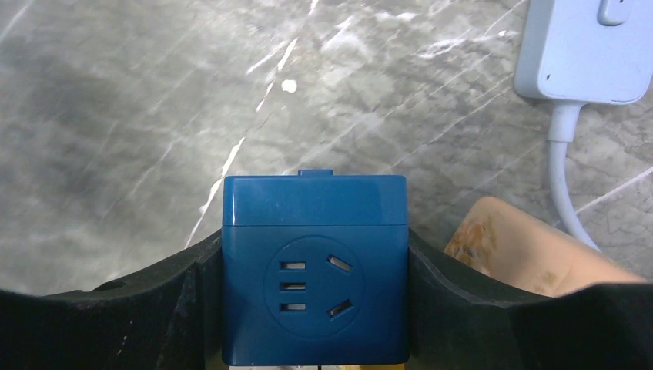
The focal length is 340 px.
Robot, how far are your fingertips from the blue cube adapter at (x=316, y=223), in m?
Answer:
0.047 m.
